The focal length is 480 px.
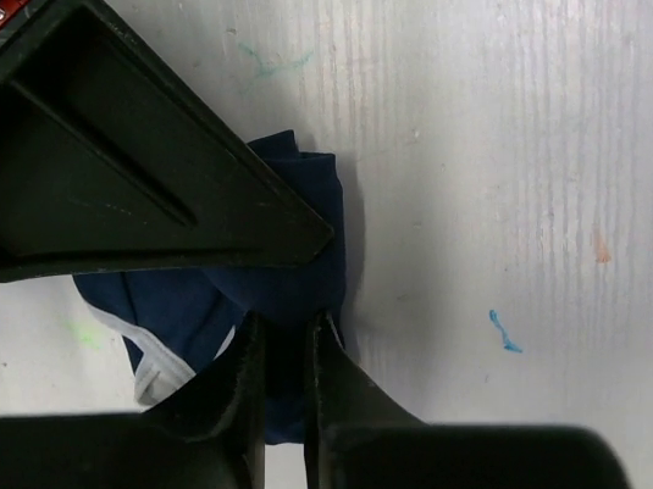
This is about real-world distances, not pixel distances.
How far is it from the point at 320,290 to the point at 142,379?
8.9 cm

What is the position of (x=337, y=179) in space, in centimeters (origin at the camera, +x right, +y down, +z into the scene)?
(0.3, -1.9, 13.9)

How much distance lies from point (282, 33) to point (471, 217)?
0.078 m

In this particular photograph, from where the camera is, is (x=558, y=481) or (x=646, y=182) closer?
(x=558, y=481)

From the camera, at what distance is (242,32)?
0.141m

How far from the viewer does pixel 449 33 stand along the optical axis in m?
0.128

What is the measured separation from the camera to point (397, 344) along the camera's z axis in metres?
0.157

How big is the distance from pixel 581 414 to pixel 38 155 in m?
0.166

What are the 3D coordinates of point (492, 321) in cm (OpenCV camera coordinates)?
(5.1, 2.4, 14.7)

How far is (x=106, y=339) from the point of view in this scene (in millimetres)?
186

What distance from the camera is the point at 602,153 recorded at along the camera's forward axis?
12.7cm

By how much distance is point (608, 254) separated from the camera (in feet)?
0.439

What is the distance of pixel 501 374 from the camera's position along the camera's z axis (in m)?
0.151

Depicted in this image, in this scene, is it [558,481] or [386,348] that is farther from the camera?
[386,348]

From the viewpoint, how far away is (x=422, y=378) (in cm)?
15.8

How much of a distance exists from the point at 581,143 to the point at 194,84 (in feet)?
0.378

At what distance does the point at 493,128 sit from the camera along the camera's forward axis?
5.20 inches

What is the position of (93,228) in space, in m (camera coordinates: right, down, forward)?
(-0.055, -0.004, 0.110)

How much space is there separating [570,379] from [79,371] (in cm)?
18.3

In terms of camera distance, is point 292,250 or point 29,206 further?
point 292,250

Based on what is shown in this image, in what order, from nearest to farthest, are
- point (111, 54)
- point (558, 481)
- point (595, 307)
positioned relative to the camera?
point (558, 481)
point (111, 54)
point (595, 307)

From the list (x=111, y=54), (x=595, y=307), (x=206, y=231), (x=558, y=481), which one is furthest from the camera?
(x=595, y=307)

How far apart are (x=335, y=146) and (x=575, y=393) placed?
10.6 centimetres
